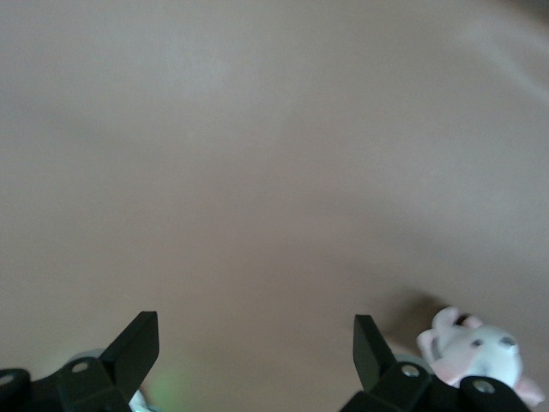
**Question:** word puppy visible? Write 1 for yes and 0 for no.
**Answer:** 0

